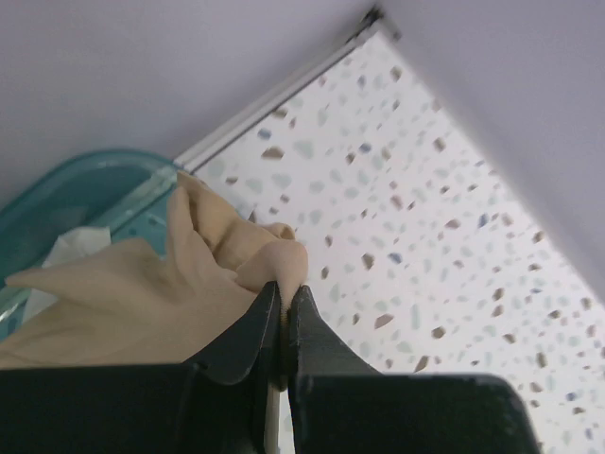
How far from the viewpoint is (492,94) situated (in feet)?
1.617

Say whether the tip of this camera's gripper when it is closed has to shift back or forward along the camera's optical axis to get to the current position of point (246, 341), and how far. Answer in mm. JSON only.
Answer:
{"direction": "back", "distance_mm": 61}

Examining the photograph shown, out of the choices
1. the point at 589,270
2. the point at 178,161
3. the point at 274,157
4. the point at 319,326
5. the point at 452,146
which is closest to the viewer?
the point at 319,326

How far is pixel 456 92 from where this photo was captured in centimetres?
52.6

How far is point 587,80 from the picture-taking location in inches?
16.06

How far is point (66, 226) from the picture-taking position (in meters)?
0.324

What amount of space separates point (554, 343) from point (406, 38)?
485 mm

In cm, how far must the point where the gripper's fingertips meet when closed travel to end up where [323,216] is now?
29.6

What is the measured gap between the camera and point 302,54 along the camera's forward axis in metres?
0.449

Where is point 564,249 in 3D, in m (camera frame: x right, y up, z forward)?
(0.391, -0.029, 0.556)

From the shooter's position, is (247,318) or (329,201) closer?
(247,318)

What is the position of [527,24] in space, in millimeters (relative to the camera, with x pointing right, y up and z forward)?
(248, 232, 411)

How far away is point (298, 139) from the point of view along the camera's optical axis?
1.468 feet

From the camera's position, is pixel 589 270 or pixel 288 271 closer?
pixel 288 271

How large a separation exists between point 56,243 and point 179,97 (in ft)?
0.552

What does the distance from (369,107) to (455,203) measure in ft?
0.577

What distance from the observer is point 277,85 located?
0.449 metres

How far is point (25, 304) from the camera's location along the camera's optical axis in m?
0.321

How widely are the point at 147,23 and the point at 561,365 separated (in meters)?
0.627

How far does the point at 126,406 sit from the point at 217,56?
1.075 ft

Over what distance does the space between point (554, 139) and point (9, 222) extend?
59.2cm

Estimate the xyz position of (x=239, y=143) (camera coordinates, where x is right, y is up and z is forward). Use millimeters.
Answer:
(-79, 100, 423)

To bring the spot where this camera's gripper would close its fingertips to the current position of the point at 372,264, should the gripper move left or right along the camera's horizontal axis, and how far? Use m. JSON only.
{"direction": "right", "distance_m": 0.087}

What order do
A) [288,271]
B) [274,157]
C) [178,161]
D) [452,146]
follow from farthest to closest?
1. [452,146]
2. [274,157]
3. [178,161]
4. [288,271]

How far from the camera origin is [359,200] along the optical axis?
1.507 feet

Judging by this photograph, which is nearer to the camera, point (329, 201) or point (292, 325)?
point (292, 325)

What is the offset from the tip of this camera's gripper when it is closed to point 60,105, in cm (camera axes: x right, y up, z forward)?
(-14.0, 9.9, 7.0)
